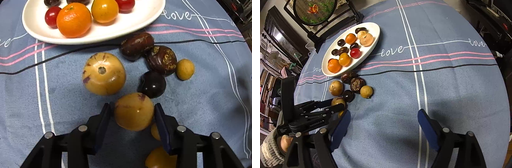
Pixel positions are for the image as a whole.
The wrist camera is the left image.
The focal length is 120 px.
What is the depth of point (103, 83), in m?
0.11
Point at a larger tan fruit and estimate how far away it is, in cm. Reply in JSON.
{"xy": [104, 73], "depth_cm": 11.1}
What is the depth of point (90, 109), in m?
0.12
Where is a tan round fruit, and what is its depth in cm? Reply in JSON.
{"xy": [134, 111], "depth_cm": 10.5}
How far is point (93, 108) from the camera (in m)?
0.12
